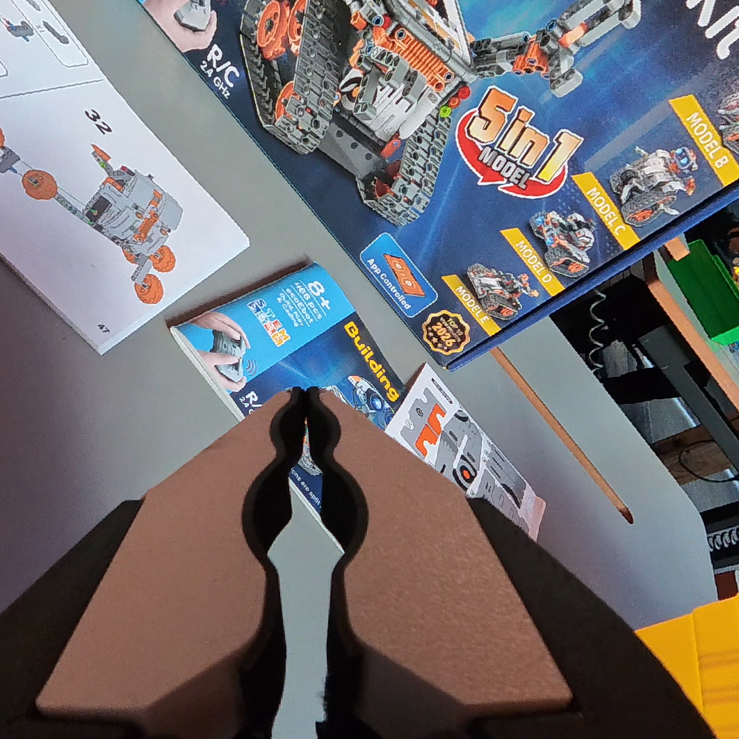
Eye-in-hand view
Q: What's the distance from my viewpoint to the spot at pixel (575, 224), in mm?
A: 321 mm
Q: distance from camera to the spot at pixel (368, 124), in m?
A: 0.33 m
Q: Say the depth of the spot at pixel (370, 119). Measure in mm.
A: 331 mm
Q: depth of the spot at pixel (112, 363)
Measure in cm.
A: 20 cm
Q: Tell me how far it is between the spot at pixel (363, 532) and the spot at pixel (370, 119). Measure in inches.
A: 12 in
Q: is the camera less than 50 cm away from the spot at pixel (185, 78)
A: yes
